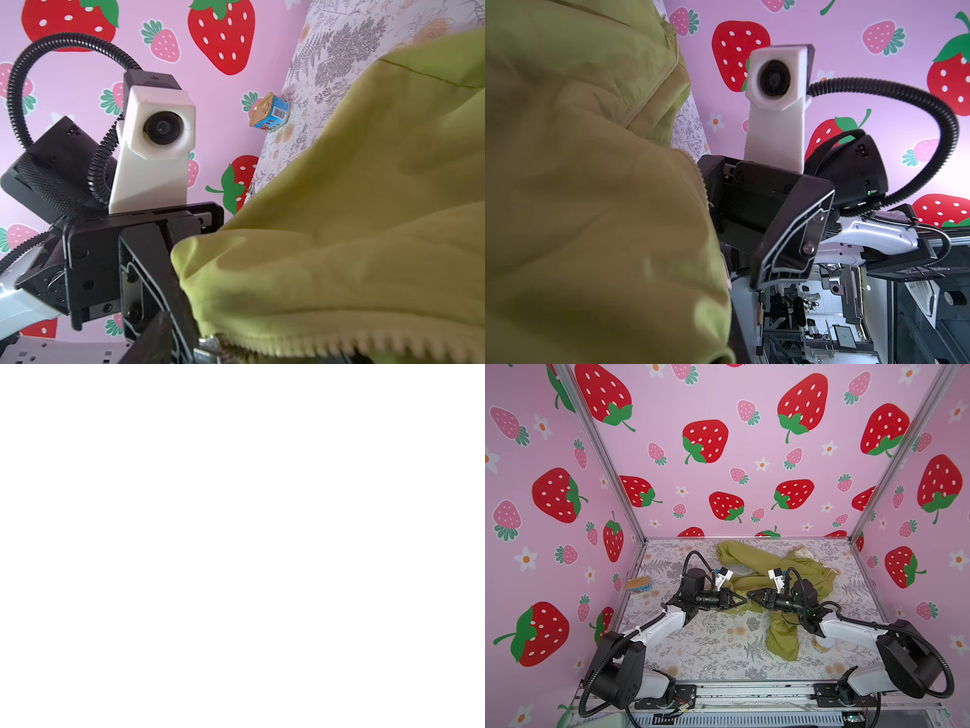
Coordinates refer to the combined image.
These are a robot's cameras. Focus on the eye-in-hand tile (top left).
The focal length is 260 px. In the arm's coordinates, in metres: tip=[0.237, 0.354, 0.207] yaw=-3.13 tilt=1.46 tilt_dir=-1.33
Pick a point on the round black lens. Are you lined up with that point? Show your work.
Round black lens: at (163, 127)
Spot straight below the gripper: (241, 327)
Error right in the image ≈ 0.003 m
Error up in the image ≈ 0.087 m
Image right, in the arm's axes = (cos(yaw), sin(yaw)) = (cos(-3.13), sin(-3.13)) = (-1.000, -0.012)
Image up, in the arm's axes = (-sin(yaw), cos(yaw)) = (0.012, -1.000)
Move = error right × image right + error up × image up = 0.003 × (-1.000, -0.012) + 0.087 × (0.012, -1.000) = (-0.002, -0.087) m
New position = tip + move = (0.237, 0.354) + (-0.002, -0.087) = (0.235, 0.267) m
Distance to move = √((-0.002)² + (-0.087)²) = 0.087 m
Lined up (within 0.02 m)? 0.087 ≥ 0.02, so no
